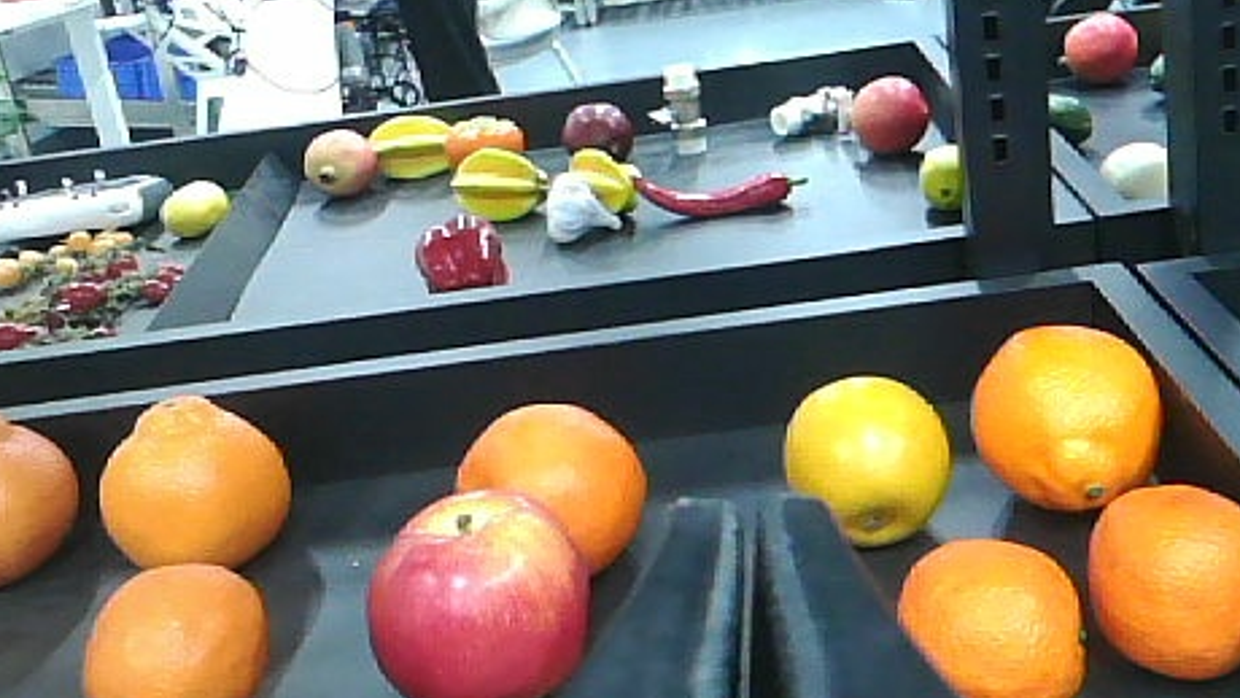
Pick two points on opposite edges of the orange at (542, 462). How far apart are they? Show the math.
Physical size ≈ 9.1 cm
Edges: (486, 429), (639, 519)
Size in pixels = √((639 − 486)² + (519 − 429)²) = 178 px
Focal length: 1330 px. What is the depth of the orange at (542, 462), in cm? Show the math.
Distance from the camera = focal length × physical size / size in pixels = 1330 × 9.1 / 178 = 68.0 cm
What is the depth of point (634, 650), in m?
0.088
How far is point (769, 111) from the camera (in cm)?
161.2
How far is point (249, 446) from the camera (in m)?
0.743
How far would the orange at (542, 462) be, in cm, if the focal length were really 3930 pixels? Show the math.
Distance from the camera = focal length × physical size / size in pixels = 3930 × 9.1 / 178 = 200.9 cm
